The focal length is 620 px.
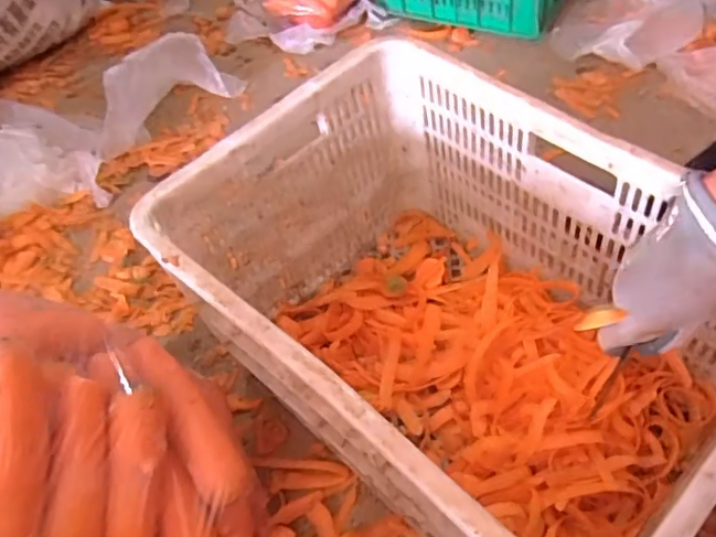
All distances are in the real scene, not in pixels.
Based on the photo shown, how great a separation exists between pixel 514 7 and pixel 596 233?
0.618m

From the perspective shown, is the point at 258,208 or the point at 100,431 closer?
the point at 100,431

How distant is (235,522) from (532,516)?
0.950ft

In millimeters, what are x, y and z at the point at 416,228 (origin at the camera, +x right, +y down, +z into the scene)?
(87, -53, 865)

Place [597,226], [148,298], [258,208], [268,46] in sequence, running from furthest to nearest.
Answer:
[268,46] → [148,298] → [258,208] → [597,226]

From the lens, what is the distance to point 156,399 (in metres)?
0.593

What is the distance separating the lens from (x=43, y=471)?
1.672ft

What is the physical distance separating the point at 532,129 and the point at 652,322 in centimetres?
26.0

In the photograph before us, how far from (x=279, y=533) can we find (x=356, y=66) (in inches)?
19.72

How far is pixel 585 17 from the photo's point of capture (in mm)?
1115

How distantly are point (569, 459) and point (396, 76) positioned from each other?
464 millimetres

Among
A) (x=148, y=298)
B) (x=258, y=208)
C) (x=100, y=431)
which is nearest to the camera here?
(x=100, y=431)

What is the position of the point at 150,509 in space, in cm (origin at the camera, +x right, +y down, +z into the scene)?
(-17.8, 21.3, 55.2)

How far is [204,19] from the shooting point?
4.324ft

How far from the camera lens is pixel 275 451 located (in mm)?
710

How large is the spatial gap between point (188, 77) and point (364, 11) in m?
0.353

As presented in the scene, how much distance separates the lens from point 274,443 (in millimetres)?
715

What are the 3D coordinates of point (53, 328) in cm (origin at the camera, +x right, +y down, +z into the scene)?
(-26.2, 5.5, 57.4)

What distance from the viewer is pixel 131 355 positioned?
0.619m

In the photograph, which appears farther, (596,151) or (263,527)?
(263,527)

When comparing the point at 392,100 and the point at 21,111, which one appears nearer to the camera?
the point at 392,100

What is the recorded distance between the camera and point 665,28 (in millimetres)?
962

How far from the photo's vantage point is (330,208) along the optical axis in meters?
0.789
